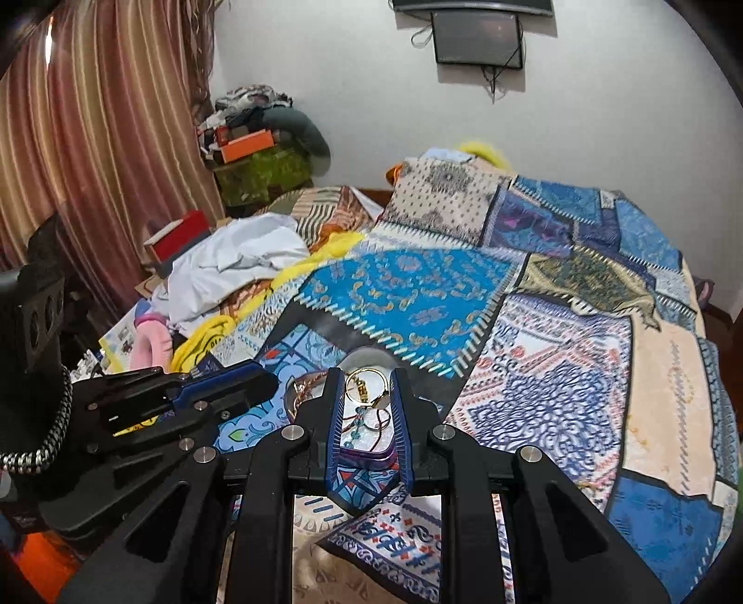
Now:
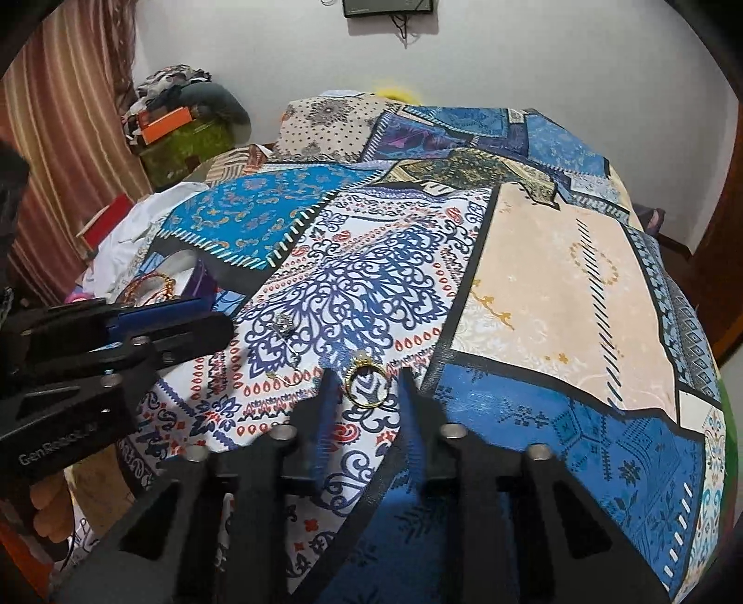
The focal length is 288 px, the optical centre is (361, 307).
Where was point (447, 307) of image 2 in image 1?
[618, 437]
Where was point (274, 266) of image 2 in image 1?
[462, 376]
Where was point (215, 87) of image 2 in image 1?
[299, 115]
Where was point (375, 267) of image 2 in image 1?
[581, 409]
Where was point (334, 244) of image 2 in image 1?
[513, 360]
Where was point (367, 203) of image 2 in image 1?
[531, 317]
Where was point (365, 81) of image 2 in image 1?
[451, 132]
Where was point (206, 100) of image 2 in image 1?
[288, 127]
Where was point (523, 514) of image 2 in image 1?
on the gripper
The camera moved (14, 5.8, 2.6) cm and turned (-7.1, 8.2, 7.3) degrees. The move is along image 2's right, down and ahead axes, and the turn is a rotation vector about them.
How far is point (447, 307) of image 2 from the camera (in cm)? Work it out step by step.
Match in image 1: (618, 437)
Lens distortion: too large to triangulate
Estimated depth ≈ 14.5 cm
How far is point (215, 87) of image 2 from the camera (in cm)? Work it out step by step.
Match in image 1: (299, 115)
Lens distortion: too large to triangulate
Estimated depth ≈ 106.0 cm
